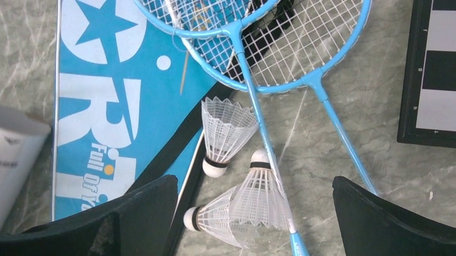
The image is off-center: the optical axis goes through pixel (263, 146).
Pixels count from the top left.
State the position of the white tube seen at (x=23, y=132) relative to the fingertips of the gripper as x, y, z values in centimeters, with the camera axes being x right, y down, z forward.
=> (-25.9, -3.5, 14.2)
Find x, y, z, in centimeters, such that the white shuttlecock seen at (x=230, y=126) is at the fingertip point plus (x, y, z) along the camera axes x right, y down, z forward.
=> (-2.3, -3.7, 8.6)
